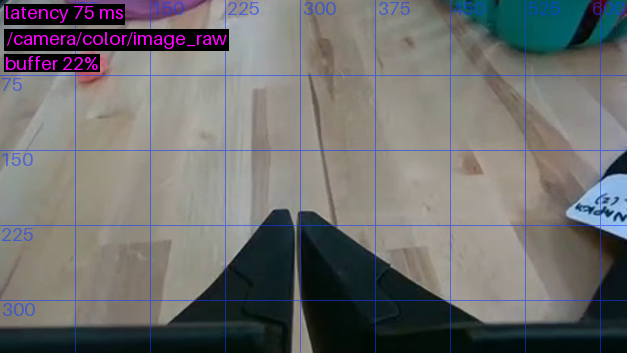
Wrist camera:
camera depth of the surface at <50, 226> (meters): 0.251
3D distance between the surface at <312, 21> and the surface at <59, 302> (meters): 0.310
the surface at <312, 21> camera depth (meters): 0.408
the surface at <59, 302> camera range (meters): 0.216
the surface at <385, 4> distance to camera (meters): 0.418
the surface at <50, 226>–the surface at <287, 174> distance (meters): 0.145
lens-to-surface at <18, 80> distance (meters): 0.373
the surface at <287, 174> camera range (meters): 0.271
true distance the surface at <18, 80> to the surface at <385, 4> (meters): 0.345
